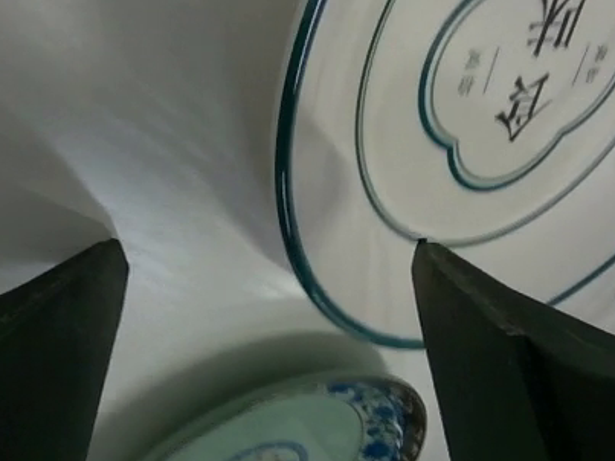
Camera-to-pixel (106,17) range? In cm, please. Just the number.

11.2

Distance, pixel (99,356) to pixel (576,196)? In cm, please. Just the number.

18.7

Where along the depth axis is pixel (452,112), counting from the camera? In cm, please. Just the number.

17.3

